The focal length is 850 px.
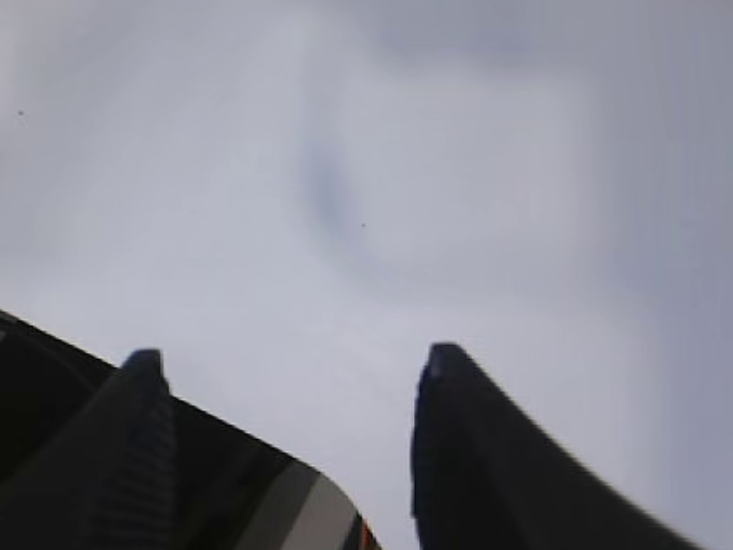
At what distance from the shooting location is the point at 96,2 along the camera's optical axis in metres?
0.330

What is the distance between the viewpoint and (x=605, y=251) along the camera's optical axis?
33.0 cm

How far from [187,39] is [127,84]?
0.101ft

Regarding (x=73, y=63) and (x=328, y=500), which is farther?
(x=328, y=500)

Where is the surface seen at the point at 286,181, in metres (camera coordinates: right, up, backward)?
(-0.032, 0.037, -0.337)

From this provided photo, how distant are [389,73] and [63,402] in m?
0.425

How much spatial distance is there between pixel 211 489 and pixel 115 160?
448 mm

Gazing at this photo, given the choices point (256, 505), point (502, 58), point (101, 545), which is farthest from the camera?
point (256, 505)

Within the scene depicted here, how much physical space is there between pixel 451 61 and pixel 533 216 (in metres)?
0.067

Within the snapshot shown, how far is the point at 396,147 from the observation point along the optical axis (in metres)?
0.330

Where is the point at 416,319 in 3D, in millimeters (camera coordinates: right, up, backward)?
(20, -17, -342)

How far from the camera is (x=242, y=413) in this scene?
357 millimetres

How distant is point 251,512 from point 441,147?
546 millimetres

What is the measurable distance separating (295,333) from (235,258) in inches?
1.52

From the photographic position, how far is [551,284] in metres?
0.335

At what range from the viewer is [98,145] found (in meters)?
0.341

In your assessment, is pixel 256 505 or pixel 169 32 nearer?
pixel 169 32

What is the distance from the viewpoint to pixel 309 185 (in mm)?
336

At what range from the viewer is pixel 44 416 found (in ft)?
2.081

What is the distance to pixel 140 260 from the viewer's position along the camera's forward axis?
349 mm

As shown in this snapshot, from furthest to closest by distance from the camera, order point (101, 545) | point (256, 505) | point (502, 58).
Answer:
point (256, 505)
point (502, 58)
point (101, 545)

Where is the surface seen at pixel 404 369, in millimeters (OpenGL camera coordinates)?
(15, -37, -347)

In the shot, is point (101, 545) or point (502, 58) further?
point (502, 58)
